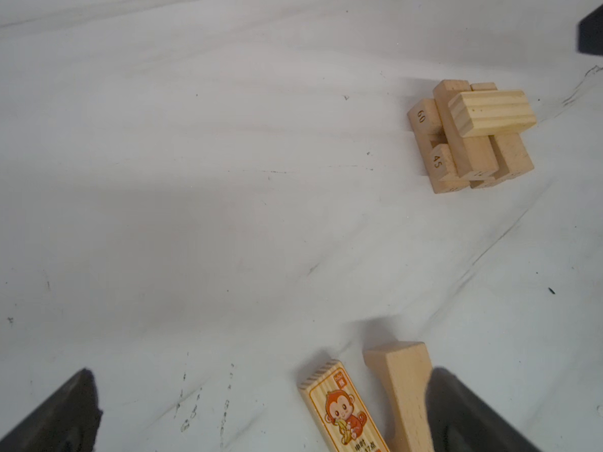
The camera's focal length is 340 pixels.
Operator: Suppose the flared brick near (406, 400) gets nudged to the right in the picture; would it end up more centred?
Robot: no
Operator: Which side of the gripper, left or right, faces away from the printed brick near (348, 431) in the camera image?
Robot: left
Operator: Could a small rightward step, from the camera's view, help line the gripper up with the flared brick near (406, 400)?
Robot: yes
